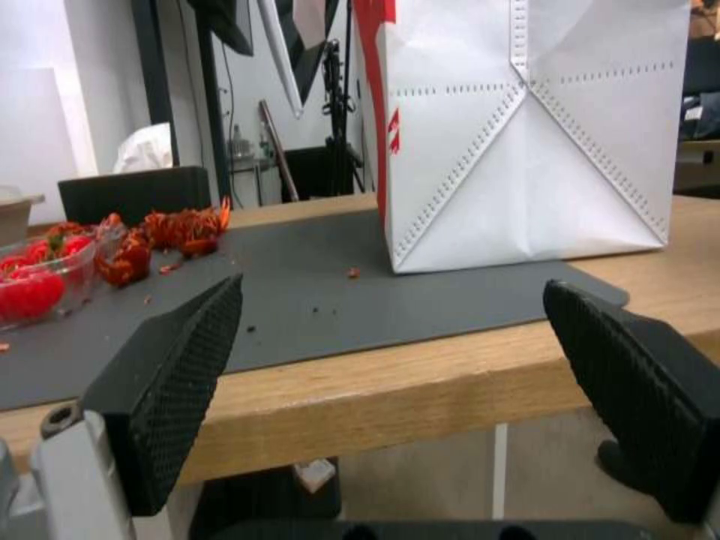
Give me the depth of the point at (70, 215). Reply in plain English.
64.4 centimetres or so.
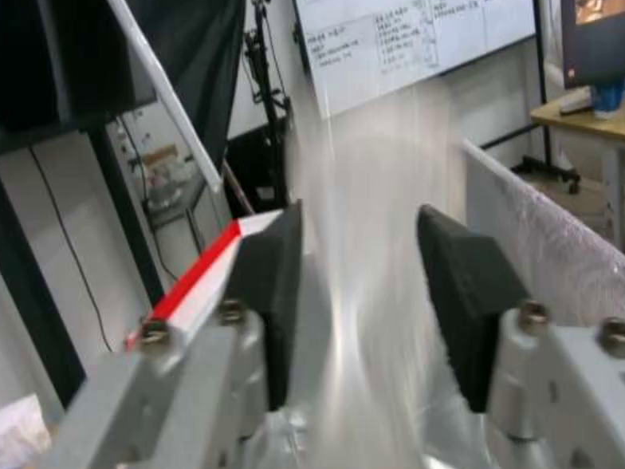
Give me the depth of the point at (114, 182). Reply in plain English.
115.3 centimetres or so.
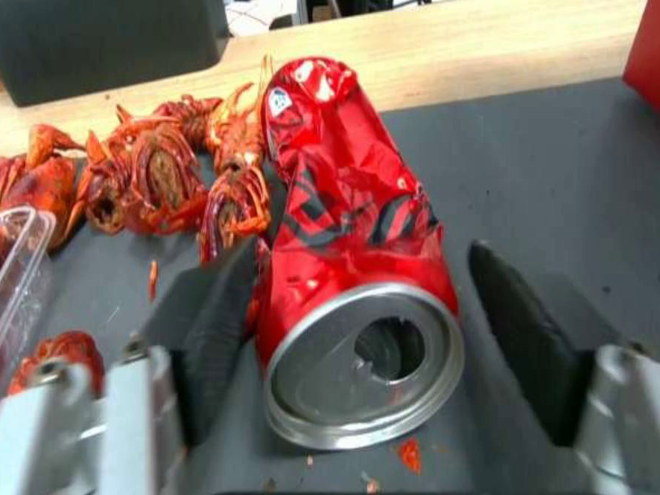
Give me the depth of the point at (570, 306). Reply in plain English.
8.4 centimetres or so.
